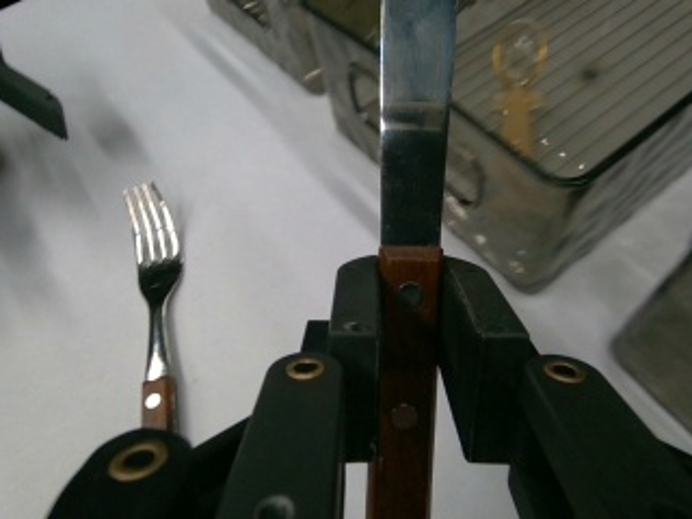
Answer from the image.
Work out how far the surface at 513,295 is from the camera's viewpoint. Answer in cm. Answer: Approximately 20.1 cm
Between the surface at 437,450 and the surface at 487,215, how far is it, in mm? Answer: Approximately 92 mm
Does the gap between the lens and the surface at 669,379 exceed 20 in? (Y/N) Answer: N
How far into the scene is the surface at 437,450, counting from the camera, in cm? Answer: Approximately 17.6 cm
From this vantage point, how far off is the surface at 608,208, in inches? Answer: Approximately 6.9 in
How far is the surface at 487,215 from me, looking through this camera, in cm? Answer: Approximately 18.2 cm
